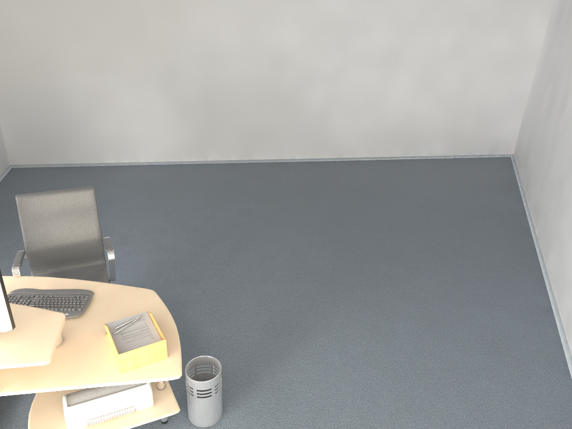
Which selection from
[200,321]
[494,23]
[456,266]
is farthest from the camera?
[494,23]

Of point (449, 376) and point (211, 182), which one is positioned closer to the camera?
point (449, 376)

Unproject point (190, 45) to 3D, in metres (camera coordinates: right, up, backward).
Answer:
(-1.15, 2.04, -5.97)

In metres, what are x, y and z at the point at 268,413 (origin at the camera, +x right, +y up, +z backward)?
(-0.11, -1.22, -3.05)

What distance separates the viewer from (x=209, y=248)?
187 inches

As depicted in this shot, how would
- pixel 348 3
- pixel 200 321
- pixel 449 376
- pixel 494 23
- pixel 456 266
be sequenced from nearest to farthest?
pixel 449 376, pixel 200 321, pixel 456 266, pixel 348 3, pixel 494 23

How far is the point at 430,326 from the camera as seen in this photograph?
12.6 feet

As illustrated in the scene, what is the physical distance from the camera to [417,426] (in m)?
3.01

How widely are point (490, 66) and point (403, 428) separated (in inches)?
212

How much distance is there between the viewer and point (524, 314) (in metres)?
4.03

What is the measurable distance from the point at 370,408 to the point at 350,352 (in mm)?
493

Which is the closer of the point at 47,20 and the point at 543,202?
the point at 543,202

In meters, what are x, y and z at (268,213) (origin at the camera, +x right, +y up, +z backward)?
(-0.19, 0.01, -5.43)

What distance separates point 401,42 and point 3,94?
4934mm

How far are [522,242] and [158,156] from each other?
14.7ft

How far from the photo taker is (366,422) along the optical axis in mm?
3021

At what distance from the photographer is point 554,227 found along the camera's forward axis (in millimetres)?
4571

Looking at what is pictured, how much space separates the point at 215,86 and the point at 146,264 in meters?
2.76

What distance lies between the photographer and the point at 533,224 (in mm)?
5390

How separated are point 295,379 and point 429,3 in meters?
5.04

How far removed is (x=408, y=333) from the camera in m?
3.76

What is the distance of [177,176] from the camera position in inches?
245

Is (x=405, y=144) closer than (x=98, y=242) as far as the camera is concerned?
No
